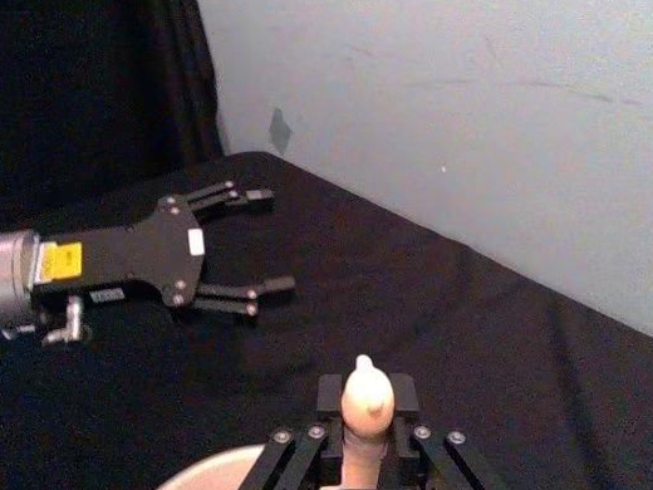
further back: pixel x=207, y=0 or pixel x=352, y=441 = Pixel x=207, y=0
farther from camera (pixel x=495, y=205 vs pixel x=357, y=396) = Pixel x=495, y=205
which nearer pixel x=310, y=264 or pixel x=648, y=78 = Pixel x=648, y=78
Euclidean distance pixel x=352, y=441 to pixel x=220, y=192 = 238 mm
depth of pixel x=220, y=192 = 350 mm
